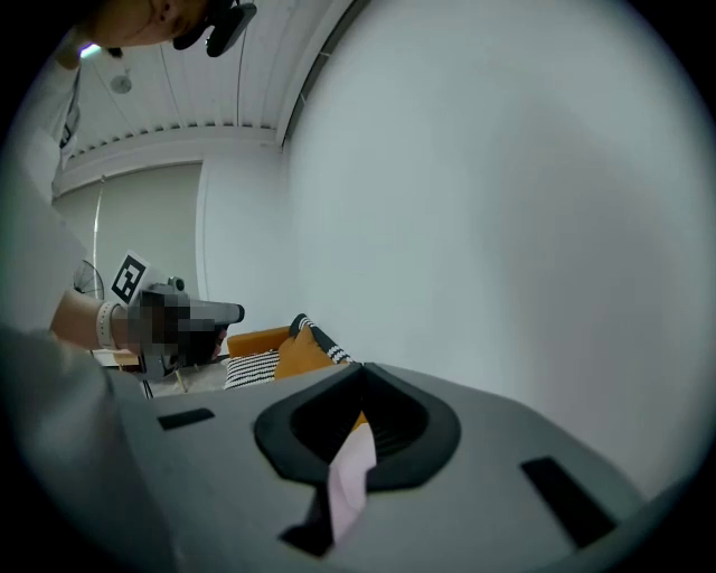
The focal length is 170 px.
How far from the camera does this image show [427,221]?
330 mm

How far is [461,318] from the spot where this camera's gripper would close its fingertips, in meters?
0.271

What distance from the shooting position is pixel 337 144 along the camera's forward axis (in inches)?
25.30

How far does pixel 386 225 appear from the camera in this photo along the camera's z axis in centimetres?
44.5

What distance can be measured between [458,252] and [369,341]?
0.426 metres

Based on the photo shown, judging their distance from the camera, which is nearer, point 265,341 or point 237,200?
point 265,341

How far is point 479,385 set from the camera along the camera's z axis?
0.258 metres

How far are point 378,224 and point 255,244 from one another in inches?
69.13

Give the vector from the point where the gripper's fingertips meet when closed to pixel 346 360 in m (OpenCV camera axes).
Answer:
(-0.055, 0.288, 0.592)

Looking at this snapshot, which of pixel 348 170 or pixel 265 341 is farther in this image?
pixel 265 341

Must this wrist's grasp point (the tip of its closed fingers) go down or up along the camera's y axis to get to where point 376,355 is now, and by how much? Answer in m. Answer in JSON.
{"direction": "down", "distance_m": 0.197}

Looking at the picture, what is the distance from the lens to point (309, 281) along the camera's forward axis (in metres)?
1.134

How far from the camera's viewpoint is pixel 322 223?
0.841m

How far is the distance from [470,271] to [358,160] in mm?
521

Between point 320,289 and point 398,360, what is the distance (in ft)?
2.097

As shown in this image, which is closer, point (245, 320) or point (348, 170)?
point (348, 170)

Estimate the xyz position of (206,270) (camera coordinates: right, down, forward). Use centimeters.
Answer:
(-166.3, -13.7, 145.2)

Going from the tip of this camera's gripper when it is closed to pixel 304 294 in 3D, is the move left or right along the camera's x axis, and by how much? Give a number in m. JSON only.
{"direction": "left", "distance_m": 0.428}

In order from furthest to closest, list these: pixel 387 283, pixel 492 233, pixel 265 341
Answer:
pixel 265 341 > pixel 387 283 > pixel 492 233

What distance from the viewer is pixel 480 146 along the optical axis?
203 millimetres

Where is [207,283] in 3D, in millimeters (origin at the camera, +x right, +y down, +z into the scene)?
(-1658, 8, 1466)

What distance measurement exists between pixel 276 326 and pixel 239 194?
1.604 metres

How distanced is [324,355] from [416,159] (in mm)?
822

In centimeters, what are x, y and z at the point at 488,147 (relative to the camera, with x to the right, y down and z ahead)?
(21.1, -22.5, 19.3)

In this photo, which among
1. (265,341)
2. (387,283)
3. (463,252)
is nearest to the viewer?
(463,252)

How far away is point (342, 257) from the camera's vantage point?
688 mm

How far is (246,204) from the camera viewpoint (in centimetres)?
161.0
